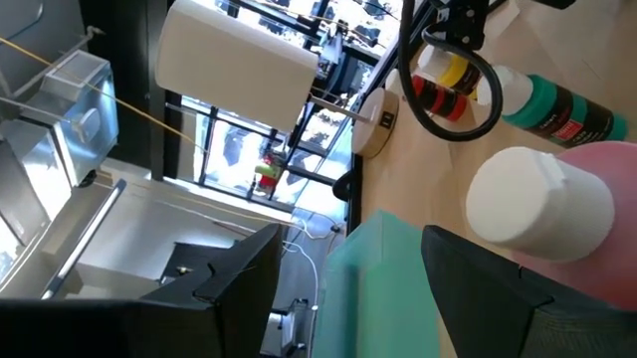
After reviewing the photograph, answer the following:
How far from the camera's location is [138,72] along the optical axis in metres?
3.62

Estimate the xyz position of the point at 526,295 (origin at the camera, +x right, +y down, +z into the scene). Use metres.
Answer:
(0.039, 0.022, 0.061)

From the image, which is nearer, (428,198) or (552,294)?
(552,294)

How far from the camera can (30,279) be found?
287.7cm

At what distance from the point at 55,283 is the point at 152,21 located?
266.9 cm

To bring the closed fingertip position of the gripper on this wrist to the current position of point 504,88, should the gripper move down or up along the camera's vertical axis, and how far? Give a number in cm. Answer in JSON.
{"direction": "up", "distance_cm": 7.8}

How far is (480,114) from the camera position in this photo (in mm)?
364

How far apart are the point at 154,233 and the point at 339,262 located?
4.95m

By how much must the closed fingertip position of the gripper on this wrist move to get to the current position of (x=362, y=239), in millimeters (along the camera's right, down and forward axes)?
(46, 59, 329)

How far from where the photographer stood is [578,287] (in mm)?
82

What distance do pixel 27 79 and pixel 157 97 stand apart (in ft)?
4.25

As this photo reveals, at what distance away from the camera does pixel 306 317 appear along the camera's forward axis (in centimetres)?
314.9

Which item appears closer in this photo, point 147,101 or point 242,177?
point 147,101

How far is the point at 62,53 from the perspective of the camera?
3039 millimetres

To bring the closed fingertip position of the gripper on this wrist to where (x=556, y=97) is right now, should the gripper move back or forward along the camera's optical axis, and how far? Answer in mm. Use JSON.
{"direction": "forward", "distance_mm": 92}

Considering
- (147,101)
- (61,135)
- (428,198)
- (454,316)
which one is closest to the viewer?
(454,316)

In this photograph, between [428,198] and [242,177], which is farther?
[242,177]

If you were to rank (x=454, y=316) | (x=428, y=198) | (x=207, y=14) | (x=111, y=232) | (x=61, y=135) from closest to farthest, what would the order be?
1. (x=454, y=316)
2. (x=428, y=198)
3. (x=207, y=14)
4. (x=61, y=135)
5. (x=111, y=232)

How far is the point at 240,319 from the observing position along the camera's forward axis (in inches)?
2.71

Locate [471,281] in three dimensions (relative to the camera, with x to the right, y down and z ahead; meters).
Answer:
(0.036, 0.024, 0.077)

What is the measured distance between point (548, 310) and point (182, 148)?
490.5 cm

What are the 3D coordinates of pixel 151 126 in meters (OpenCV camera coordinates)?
(-2.144, -0.700, 4.044)

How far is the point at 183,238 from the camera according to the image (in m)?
4.85

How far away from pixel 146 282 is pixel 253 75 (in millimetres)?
5035

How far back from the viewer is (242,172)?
15.862 ft

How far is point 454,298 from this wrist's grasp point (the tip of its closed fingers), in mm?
37

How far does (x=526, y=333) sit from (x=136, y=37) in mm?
4173
